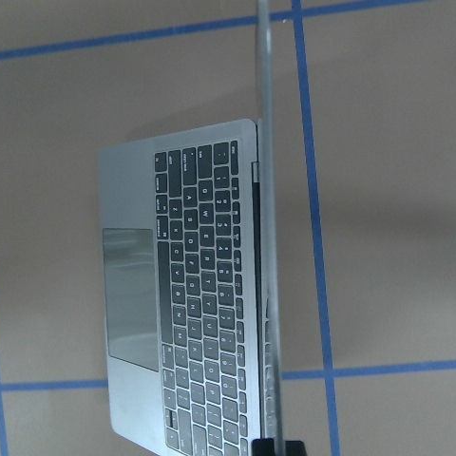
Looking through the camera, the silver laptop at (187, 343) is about 40.2 cm away.
